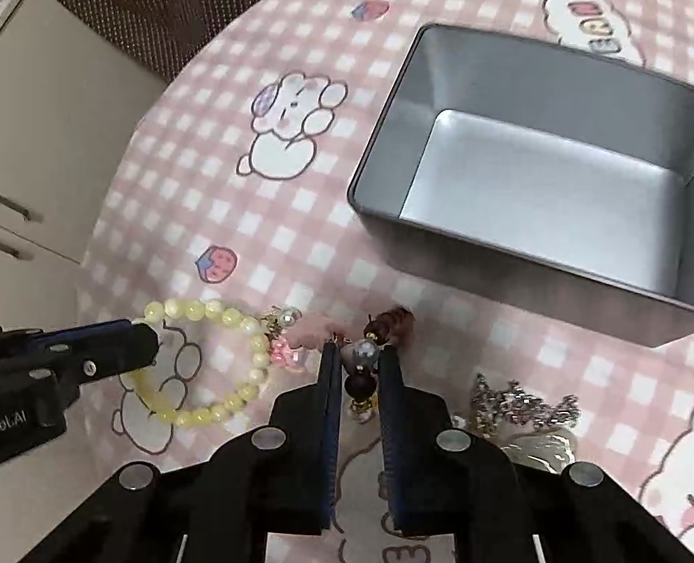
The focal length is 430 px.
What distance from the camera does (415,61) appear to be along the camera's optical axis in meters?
0.16

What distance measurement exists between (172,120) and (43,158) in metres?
0.54

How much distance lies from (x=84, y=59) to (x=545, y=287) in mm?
895

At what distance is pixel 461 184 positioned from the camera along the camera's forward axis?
0.668 feet

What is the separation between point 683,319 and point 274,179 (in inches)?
8.33

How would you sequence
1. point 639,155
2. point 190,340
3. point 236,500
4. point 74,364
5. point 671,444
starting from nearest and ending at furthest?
point 236,500, point 74,364, point 671,444, point 639,155, point 190,340

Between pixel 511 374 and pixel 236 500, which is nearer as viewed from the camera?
pixel 236 500

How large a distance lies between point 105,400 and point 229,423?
0.312 feet

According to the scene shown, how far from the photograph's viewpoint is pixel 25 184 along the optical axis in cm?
57.5

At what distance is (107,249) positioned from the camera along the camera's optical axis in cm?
26.4

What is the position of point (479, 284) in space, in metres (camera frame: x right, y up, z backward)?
(0.054, -0.002, -0.171)

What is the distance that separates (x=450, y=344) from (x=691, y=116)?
5.94 inches

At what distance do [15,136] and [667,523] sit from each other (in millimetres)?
887

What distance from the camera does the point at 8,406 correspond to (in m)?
0.08

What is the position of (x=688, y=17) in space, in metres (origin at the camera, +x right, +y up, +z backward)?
(0.239, 0.179, -0.185)

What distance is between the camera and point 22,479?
1.708ft

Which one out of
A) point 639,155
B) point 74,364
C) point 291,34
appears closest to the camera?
point 74,364

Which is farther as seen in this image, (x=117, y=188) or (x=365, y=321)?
(x=117, y=188)

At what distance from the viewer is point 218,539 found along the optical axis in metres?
0.06

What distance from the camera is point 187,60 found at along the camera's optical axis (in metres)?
0.79

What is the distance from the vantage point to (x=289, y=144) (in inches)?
9.52

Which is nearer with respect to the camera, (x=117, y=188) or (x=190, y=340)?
(x=190, y=340)

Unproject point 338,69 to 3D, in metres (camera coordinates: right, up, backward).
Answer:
(-0.006, 0.133, -0.248)
